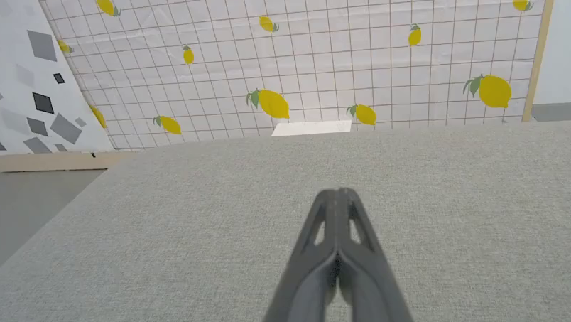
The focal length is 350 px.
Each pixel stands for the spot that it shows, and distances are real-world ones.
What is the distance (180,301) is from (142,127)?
1.010m

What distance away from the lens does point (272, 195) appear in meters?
0.365

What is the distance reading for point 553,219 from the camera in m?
0.257

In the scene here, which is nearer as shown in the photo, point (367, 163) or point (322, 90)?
point (367, 163)

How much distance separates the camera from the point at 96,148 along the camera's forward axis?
4.228ft

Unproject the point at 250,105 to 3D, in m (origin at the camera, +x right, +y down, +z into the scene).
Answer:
(-0.103, -0.164, 1.049)

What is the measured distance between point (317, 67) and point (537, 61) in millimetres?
558

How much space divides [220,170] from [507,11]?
77.1 centimetres

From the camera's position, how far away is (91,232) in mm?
386

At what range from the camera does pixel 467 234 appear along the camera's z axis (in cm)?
26.3

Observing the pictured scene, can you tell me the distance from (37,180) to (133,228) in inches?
50.09

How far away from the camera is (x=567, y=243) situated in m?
0.235

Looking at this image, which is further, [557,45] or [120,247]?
[557,45]

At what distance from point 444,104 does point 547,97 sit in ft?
1.358

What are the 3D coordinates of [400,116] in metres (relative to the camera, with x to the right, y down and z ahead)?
(0.324, -0.127, 0.966)

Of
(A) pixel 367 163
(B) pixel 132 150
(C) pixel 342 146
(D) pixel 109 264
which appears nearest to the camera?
(D) pixel 109 264

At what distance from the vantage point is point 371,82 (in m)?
0.929

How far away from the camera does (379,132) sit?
452 mm

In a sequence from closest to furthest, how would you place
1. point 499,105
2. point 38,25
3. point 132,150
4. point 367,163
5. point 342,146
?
point 367,163 < point 342,146 < point 499,105 < point 38,25 < point 132,150

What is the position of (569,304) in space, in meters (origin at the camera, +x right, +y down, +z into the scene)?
(0.183, 0.093, 0.198)

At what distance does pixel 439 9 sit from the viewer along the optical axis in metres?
0.798

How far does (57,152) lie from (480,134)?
4.678 ft

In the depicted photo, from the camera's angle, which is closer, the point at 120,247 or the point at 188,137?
the point at 120,247
